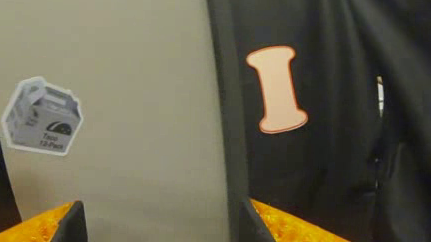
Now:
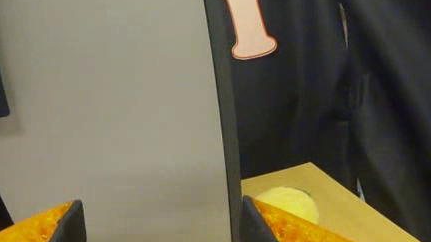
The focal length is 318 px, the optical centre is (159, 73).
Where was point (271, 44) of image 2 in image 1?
[301, 117]
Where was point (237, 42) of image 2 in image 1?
[265, 116]
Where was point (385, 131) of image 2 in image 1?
[411, 206]
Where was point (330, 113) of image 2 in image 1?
[358, 185]
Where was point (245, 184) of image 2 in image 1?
out of view
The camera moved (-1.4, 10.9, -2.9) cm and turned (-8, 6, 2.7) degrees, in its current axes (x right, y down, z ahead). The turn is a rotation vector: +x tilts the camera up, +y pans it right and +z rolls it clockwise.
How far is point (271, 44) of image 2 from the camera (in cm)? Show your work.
Match in image 1: (301, 117)
Lens distortion: too large to triangulate
Depth by eye: about 104.6 cm
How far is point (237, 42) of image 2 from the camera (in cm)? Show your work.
Match in image 1: (265, 116)
Lens distortion: too large to triangulate
Depth by eye: about 98.7 cm
